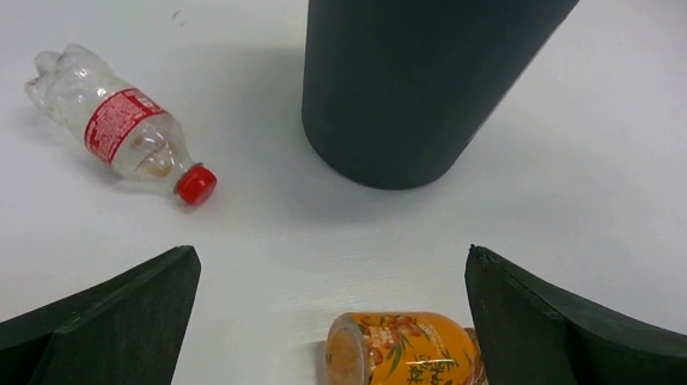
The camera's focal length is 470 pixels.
<question>If you reflected this image in a mirror held along its bottom edge, would the reflection show the orange bottle at (393, 364) to the right or left of the red cap at (198, 182)?</question>
<answer>right</answer>
<question>After turning the image 90 degrees counterclockwise, is the red cap at (198, 182) below or above the orange bottle at (393, 364)?</question>
<answer>below</answer>
